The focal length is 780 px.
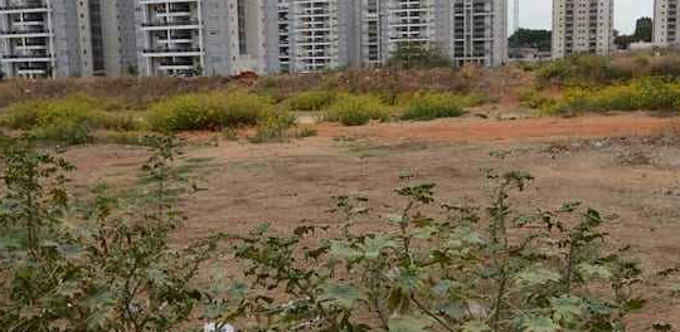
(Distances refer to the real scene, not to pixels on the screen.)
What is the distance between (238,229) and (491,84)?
22.9 meters

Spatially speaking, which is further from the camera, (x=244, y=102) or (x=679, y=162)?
(x=244, y=102)

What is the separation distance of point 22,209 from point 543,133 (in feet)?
39.8

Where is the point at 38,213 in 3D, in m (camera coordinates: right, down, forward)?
(-1.12, 0.18, 2.92)

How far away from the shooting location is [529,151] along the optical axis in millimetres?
10843

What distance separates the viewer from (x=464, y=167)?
9357 millimetres

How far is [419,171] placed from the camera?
29.6ft

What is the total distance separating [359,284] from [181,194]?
629 cm

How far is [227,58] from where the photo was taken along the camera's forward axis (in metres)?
57.4

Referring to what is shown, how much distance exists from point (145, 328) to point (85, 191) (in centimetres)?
578

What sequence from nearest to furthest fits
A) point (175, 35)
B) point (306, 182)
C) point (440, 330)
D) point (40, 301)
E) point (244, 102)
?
point (40, 301)
point (440, 330)
point (306, 182)
point (244, 102)
point (175, 35)

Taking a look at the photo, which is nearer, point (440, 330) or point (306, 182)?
point (440, 330)

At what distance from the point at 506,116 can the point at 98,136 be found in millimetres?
9518

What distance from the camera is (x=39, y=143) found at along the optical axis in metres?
14.7

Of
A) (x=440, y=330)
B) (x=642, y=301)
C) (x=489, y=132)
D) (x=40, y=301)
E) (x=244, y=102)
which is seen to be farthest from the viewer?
(x=244, y=102)

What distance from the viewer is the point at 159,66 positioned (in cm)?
5867

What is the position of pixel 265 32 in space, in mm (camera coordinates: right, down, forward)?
(-6019, -10783, 63123)

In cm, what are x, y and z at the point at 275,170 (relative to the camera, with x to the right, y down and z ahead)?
(-80, 5, 972)

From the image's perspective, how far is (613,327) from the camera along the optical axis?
2.09 metres

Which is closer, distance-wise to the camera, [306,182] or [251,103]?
[306,182]

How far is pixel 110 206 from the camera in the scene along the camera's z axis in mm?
3119

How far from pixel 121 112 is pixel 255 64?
117 ft

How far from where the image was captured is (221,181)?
895cm
